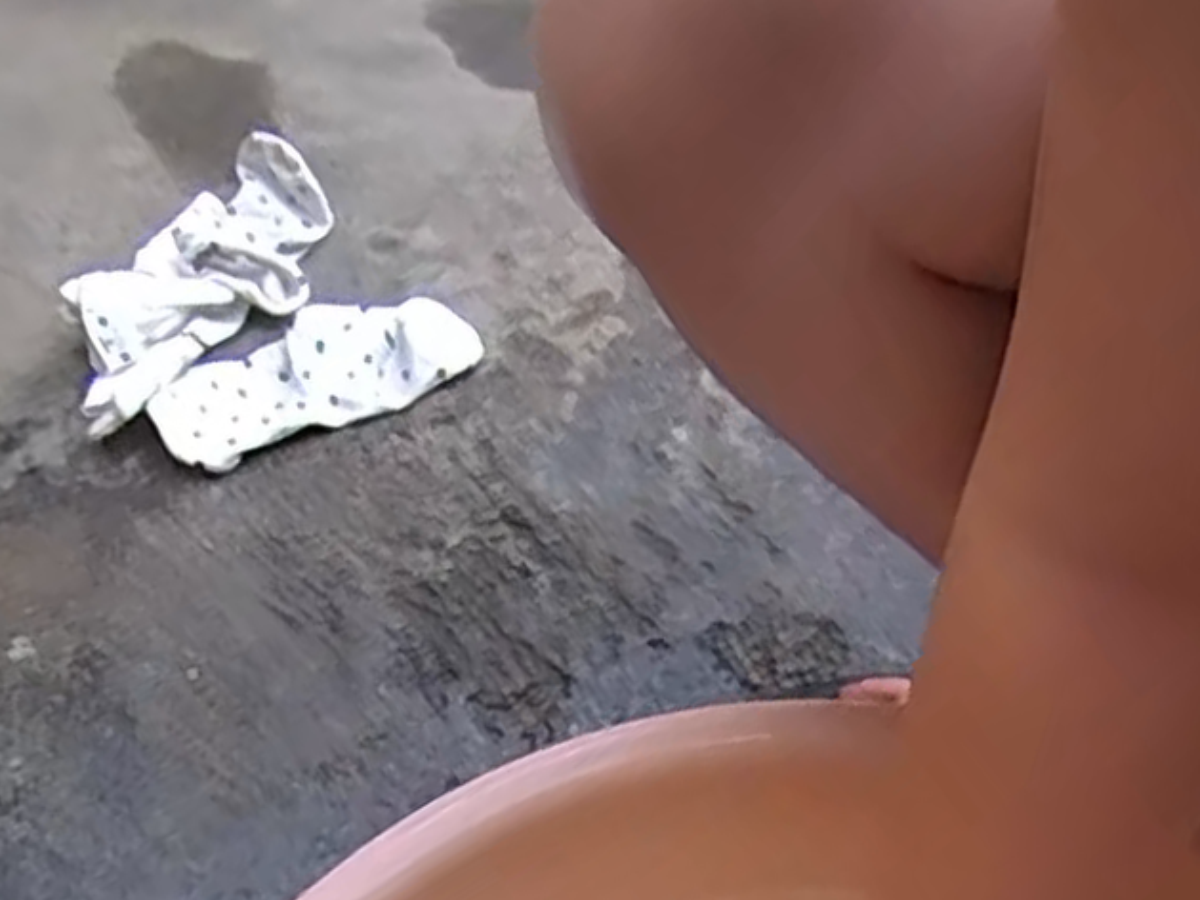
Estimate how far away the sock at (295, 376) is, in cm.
77.3
